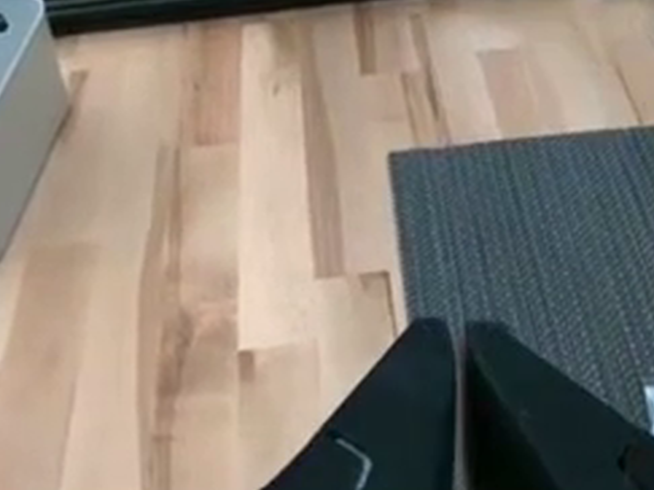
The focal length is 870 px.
* **farther item, point (x=103, y=141) vs point (x=127, y=294):** Point (x=103, y=141).
* **farther item, point (x=55, y=356) vs point (x=563, y=30):** Point (x=563, y=30).
* **measured depth of point (x=539, y=310):** 47.9 cm.
* **camera range to point (x=652, y=321):** 46.5 cm.
* **point (x=609, y=297) distance from lens:** 47.9 cm.
